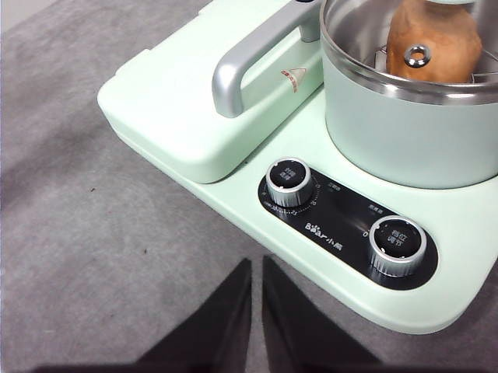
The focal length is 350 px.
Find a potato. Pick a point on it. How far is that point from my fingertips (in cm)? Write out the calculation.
Where the fingertips would meet: pixel (258, 269), depth ≈ 12.3 cm
Potato: pixel (433, 40), depth ≈ 21.9 cm
Forward = object depth - fingertip depth = 21.9 - 12.3 = 9.6 cm
Right of the fingertips ≈ 11.0 cm
Down from the fingertips ≈ -12.0 cm
Total distance = √(forward² + right² + down²) = √(9.6² + 11.0² + (-12.0)²) = 18.9 cm
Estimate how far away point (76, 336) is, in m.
0.293
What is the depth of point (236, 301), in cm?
9.0
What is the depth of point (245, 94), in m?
0.288
